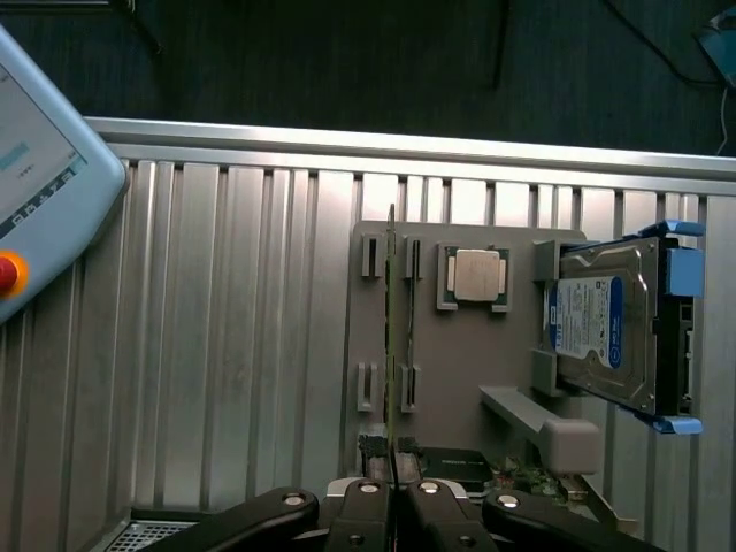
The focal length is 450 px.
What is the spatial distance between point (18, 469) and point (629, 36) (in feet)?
5.575

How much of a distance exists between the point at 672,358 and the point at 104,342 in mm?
423

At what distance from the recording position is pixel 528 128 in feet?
4.258

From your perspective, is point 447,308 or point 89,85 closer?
point 447,308

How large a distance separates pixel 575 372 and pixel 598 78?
1304 mm

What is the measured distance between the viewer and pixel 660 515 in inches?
16.01

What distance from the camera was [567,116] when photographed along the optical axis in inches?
51.50

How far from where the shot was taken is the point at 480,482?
31.8 cm

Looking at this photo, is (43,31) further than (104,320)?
Yes

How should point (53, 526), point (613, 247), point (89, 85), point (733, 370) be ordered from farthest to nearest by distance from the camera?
point (89, 85)
point (733, 370)
point (53, 526)
point (613, 247)

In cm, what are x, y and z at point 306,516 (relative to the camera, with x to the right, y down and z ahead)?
(-1.3, 5.0, 9.6)

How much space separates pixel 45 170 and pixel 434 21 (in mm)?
1238

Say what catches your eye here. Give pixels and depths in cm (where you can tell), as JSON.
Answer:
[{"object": "table", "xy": [229, 346], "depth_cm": 39.5}, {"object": "ram", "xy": [391, 311]}]

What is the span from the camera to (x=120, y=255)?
0.394 meters

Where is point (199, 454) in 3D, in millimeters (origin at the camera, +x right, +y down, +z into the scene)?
(-145, 151, 391)

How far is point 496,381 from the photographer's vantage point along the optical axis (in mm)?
396

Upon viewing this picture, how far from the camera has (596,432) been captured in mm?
259

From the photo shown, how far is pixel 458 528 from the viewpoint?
88 mm
